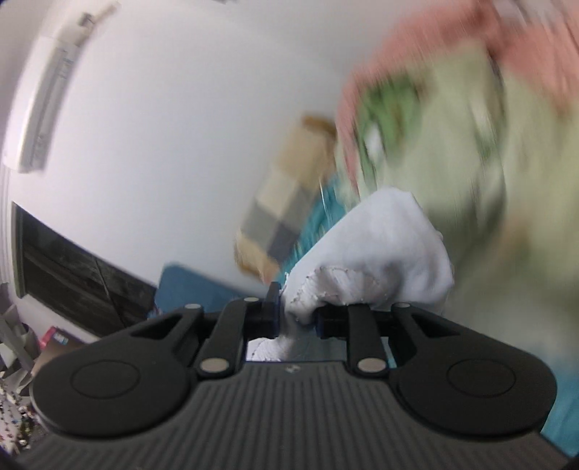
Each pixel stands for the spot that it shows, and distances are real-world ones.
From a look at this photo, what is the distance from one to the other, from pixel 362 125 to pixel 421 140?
0.142 meters

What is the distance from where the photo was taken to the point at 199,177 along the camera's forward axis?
1.287 meters

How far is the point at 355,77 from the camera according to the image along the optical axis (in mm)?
387

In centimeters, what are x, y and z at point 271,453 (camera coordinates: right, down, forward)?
(-0.4, 3.8, 3.2)

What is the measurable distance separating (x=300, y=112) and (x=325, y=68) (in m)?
0.267

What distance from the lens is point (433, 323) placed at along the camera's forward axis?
2.94 inches

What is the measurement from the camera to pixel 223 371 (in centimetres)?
5.4

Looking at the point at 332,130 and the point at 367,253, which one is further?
the point at 332,130

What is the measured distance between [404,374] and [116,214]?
1622mm

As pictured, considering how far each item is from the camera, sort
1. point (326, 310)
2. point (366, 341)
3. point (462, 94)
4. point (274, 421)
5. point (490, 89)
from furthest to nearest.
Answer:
point (462, 94)
point (490, 89)
point (326, 310)
point (366, 341)
point (274, 421)

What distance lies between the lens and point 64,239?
138.8cm

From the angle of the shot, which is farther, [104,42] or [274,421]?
[104,42]

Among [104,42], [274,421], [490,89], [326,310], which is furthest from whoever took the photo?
[104,42]

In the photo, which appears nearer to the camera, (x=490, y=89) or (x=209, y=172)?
(x=490, y=89)

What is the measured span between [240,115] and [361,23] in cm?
73.7

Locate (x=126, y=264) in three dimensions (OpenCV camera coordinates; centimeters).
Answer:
(-103.2, 24.7, 141.2)

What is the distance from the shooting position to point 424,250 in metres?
0.105

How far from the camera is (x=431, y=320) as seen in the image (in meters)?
0.077

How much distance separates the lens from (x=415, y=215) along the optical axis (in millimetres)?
111

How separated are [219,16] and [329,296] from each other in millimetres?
1439

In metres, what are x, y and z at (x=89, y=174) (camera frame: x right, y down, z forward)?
(-1.167, -0.282, 1.189)

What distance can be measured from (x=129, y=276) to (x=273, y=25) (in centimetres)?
167.5

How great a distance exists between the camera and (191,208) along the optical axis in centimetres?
134.0
